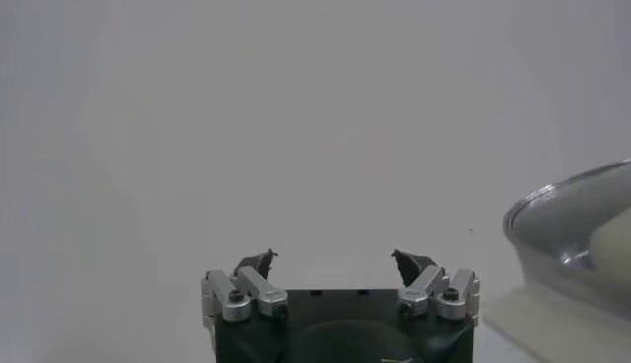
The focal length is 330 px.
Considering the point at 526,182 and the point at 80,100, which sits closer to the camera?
the point at 80,100

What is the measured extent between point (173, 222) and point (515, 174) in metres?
0.558

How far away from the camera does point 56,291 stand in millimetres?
508

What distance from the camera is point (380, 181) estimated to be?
52.1 centimetres

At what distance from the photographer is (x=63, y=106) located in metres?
0.476

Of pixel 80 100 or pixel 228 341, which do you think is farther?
pixel 80 100

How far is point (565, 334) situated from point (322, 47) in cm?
51.7

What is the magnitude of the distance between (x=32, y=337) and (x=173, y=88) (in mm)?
457

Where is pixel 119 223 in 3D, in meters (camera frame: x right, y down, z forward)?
(-0.308, 0.063, 0.502)

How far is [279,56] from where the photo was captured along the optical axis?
0.488 m

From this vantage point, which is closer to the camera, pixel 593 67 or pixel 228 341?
pixel 228 341

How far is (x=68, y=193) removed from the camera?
49.2 centimetres

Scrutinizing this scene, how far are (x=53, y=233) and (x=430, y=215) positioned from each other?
595 millimetres

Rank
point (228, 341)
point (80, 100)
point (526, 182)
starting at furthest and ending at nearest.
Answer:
point (526, 182) → point (80, 100) → point (228, 341)

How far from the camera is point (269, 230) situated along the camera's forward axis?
20.41 inches

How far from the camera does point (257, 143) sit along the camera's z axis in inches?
19.75

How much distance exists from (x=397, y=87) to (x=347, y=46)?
0.099 meters

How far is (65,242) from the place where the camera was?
50.0 centimetres

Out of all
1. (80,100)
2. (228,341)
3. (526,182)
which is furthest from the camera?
(526,182)

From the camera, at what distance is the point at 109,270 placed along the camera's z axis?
51.0 centimetres

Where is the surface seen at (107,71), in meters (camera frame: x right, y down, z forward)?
(-0.309, -0.164, 0.474)

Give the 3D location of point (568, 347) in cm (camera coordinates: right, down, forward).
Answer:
(31.3, 20.5, 39.9)

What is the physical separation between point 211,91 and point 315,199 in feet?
0.754
